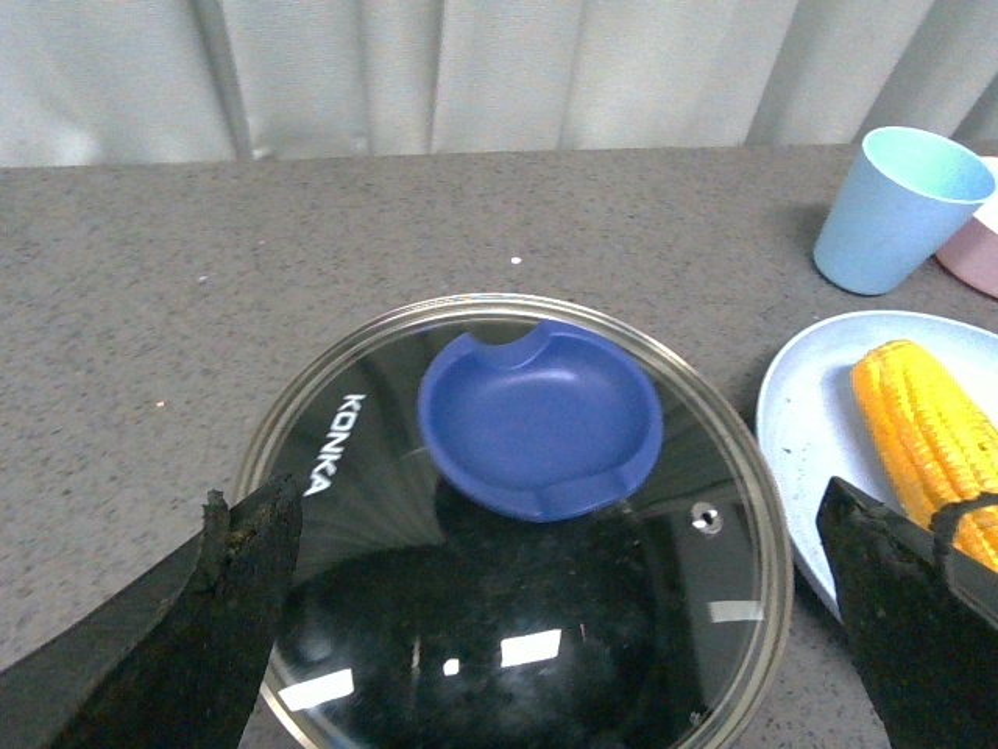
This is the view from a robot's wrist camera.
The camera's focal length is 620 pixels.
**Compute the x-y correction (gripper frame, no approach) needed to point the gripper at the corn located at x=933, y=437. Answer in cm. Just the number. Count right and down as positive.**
18.6, 9.3

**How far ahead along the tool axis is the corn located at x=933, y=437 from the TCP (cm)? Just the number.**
14.9

